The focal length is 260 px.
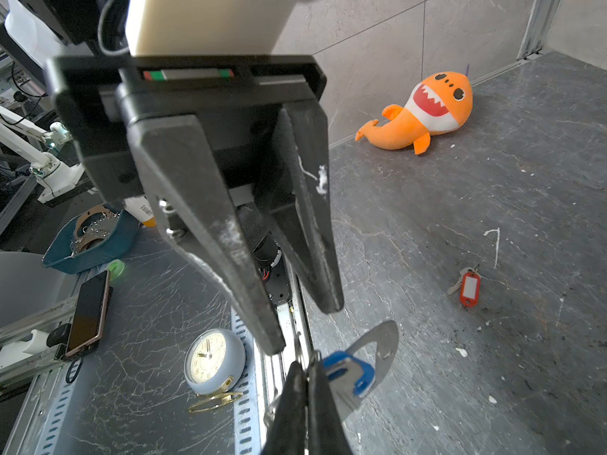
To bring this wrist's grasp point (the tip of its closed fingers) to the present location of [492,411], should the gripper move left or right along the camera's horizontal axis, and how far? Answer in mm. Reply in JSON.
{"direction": "right", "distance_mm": 215}

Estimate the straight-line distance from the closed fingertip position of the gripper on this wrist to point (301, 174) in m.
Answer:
0.070

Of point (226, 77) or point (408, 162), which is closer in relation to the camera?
point (226, 77)

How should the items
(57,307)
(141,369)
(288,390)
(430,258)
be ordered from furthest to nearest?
1. (57,307)
2. (141,369)
3. (430,258)
4. (288,390)

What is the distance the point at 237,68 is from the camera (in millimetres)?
97

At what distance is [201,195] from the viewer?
0.081m

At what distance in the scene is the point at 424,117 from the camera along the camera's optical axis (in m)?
0.505

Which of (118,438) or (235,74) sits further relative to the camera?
(118,438)

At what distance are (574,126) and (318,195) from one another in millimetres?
623

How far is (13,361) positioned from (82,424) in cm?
28.5

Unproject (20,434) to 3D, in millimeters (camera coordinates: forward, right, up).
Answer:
(472, -515, -355)

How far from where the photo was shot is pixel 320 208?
100 millimetres

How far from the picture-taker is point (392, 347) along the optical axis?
0.474 feet

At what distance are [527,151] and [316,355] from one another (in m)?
0.573

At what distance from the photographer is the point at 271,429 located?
6.4cm

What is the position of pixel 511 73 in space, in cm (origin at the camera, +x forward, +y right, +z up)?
(58.7, 48.6, 33.5)

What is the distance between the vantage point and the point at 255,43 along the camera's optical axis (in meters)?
0.097

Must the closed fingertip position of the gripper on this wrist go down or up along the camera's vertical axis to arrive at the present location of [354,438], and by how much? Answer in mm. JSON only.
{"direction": "down", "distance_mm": 194}

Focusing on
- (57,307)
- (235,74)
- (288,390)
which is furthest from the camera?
(57,307)

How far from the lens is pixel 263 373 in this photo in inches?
15.40

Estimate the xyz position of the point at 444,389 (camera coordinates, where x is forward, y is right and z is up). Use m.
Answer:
(0.311, 0.173, -0.187)

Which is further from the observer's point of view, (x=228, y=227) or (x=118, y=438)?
(x=118, y=438)

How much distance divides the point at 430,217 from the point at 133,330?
1.997 feet

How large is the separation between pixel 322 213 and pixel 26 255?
1201 mm

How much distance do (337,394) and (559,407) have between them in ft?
1.066

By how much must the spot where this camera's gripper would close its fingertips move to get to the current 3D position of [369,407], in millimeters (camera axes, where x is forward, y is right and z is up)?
(231, 84, -165)

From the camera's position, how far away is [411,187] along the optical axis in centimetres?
49.8
